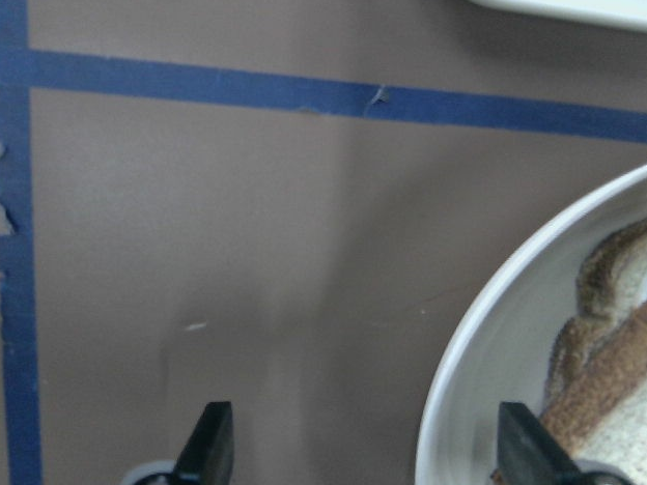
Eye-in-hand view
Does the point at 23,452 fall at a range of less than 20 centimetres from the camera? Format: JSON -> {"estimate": true}
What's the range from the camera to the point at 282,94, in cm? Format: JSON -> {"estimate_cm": 13.5}
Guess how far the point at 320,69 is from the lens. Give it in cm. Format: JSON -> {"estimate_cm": 13.5}
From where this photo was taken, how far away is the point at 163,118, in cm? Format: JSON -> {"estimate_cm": 13.1}
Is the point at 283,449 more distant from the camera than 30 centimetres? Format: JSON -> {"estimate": false}
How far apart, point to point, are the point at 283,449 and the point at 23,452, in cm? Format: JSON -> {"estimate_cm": 8.1}
